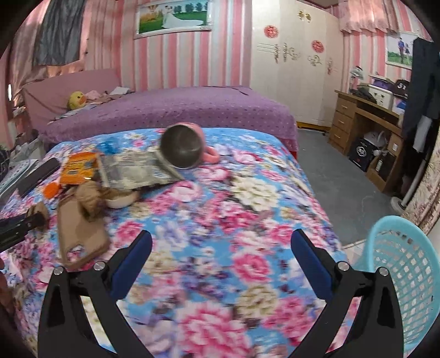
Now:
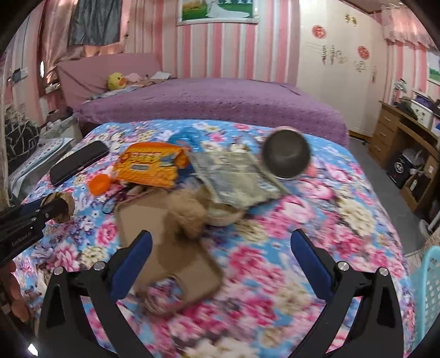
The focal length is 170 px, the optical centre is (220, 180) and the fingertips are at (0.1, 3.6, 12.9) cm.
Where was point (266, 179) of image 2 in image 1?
[164, 170]
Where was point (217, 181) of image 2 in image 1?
[112, 173]
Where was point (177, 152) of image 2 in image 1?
[95, 157]
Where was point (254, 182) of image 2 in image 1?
[147, 173]
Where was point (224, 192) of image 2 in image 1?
[114, 180]
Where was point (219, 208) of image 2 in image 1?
[117, 194]
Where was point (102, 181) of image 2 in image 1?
[52, 188]
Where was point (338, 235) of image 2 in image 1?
[223, 211]
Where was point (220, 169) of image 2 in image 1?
[118, 164]
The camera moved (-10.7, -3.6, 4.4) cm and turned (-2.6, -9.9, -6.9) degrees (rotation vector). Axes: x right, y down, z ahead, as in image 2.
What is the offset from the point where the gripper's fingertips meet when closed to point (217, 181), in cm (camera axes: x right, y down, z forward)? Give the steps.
Same point in image 1: (112, 173)
Lens distortion: too large to triangulate
Depth ≈ 17.5 cm
Right of the camera = (x − centre x) × depth / focal length = (217 − 220) × 17.5 / 170 = -0.3 cm
Down from the camera = (y − centre y) × depth / focal length = (181 − 180) × 17.5 / 170 = 0.1 cm
Offset = (right, down, depth) − fingertips = (-0.3, 0.1, 17.5) − (0.1, 3.6, 12.9) = (-0.4, -3.5, 4.6) cm
Between the fingers? no
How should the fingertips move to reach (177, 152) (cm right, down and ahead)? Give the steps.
Same point in image 1: (95, 157)
Lens distortion: too large to triangulate
Depth ≈ 20.8 cm
Right of the camera ≈ -5.4 cm
Down from the camera ≈ -3.6 cm
Offset = (right, down, depth) − fingertips = (-5.4, -3.6, 20.8) − (0.1, 3.6, 12.9) = (-5.5, -7.2, 7.9) cm
Between the fingers? no
